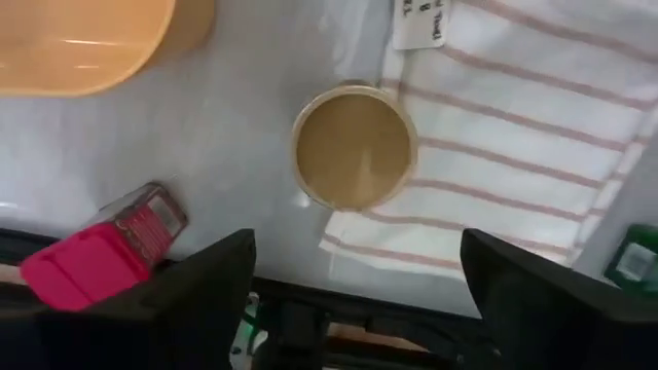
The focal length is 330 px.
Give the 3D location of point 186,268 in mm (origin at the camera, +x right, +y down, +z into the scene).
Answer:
(-33, 18, 75)

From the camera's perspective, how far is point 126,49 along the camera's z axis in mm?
220

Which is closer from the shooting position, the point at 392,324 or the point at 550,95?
the point at 550,95

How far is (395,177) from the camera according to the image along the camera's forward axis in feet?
0.523

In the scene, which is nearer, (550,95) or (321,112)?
(321,112)

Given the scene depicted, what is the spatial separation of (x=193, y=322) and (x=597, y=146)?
305 millimetres

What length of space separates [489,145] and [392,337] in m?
0.192

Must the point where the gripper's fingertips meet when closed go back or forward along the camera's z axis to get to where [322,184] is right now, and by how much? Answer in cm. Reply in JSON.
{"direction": "forward", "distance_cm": 4.9}

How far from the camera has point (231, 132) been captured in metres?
0.249

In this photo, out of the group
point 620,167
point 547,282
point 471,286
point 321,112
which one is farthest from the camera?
point 620,167

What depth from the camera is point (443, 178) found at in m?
0.260

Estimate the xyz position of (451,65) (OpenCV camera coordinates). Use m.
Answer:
(0.081, -0.083, 0.223)

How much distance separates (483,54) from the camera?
0.706 feet

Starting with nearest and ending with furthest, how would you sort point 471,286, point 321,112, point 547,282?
point 547,282, point 471,286, point 321,112

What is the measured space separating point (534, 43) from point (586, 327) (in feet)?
0.695

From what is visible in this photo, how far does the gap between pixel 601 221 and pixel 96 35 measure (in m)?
0.431

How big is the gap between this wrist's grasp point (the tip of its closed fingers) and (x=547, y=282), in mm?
53

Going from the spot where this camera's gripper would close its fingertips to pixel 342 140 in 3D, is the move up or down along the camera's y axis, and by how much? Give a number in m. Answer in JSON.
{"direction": "up", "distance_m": 0.041}

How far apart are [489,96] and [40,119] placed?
1.069ft

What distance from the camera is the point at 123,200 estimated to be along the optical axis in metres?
0.238

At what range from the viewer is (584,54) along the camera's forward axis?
226 mm

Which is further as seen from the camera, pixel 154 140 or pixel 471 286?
pixel 154 140

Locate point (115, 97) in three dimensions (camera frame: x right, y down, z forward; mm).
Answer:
(-154, -65, 235)

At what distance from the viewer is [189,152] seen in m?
0.253

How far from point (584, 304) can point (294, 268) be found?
0.250 metres

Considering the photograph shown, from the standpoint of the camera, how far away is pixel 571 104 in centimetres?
24.4

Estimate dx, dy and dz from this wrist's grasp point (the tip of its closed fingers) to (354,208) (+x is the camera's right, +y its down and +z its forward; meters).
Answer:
(0.001, -0.009, 0.053)
